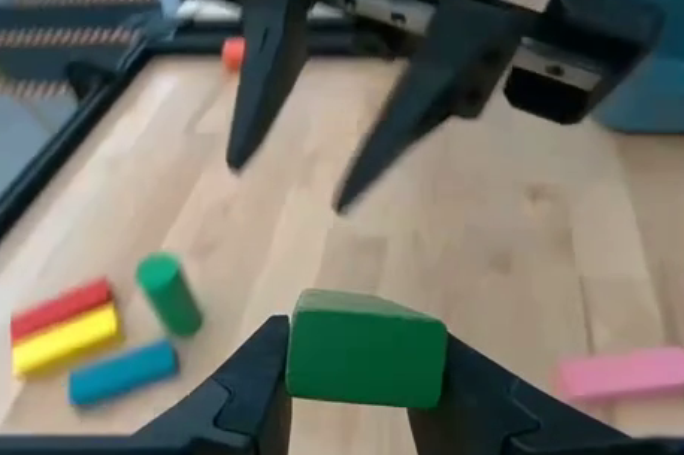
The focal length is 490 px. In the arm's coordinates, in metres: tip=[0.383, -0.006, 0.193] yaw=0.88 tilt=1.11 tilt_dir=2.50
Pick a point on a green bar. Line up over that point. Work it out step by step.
Green bar: pixel (368, 348)
Where the gripper would land: below the image
Offset right in the image ≈ 0.004 m
Offset up in the image ≈ -0.020 m (measured parallel to the ground, though from here the point appears above the landing spot)
Image right, in the arm's axes = (cos(yaw), sin(yaw)) = (cos(0.88), sin(0.88)) = (0.637, 0.771)
Image up, in the arm's axes = (-sin(yaw), cos(yaw)) = (-0.771, 0.637)
Move = offset right * image right + offset up * image up = 0.004 * (0.637, 0.771) + (-0.020) * (-0.771, 0.637) = (0.018, -0.010) m
New position = tip + move = (0.383, -0.006) + (0.018, -0.010) = (0.401, -0.016) m
Length of the move = sqrt(0.018^2 + (-0.010)^2) = 0.021 m
Lined up to begin with (within 0.02 m)? 0.021 >= 0.02, so no
